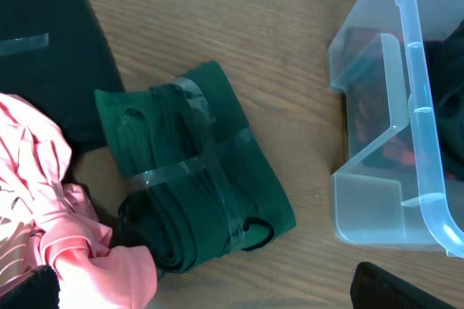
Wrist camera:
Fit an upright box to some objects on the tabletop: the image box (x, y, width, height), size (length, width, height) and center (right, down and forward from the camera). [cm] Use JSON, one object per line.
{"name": "dark green folded cloth", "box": [96, 62, 200, 211], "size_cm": [16.8, 13.7, 5.9], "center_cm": [-3.9, 1.0, 26.4]}

